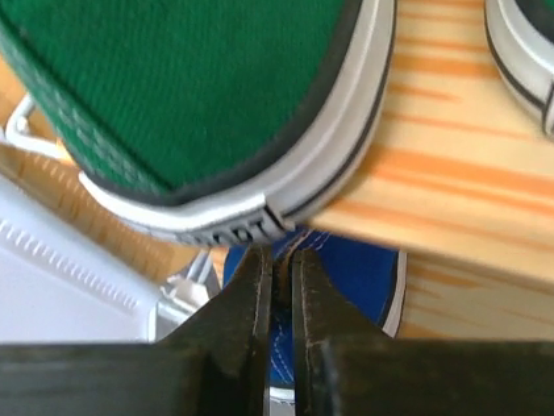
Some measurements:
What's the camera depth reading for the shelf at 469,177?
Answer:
about 9.9 cm
